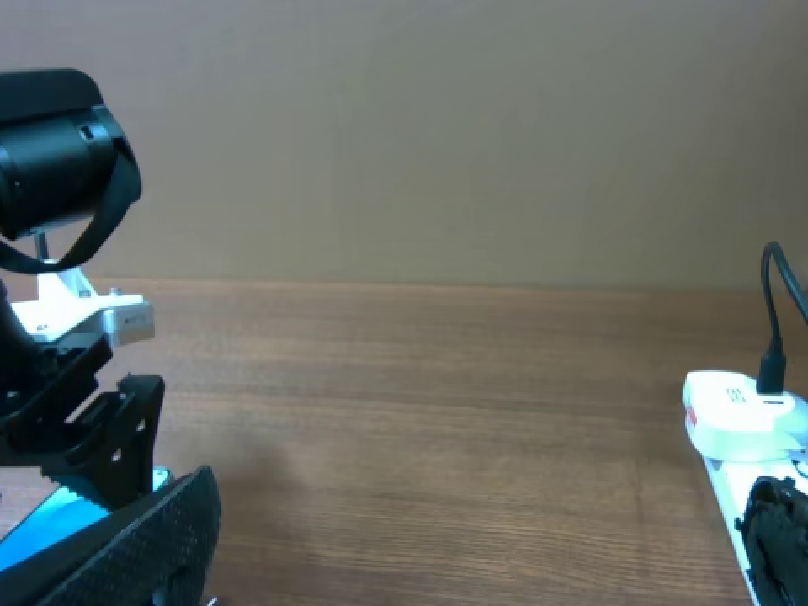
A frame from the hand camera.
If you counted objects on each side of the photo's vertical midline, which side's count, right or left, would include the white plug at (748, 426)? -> right
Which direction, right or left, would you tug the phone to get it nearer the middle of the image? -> right
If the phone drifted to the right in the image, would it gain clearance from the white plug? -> no
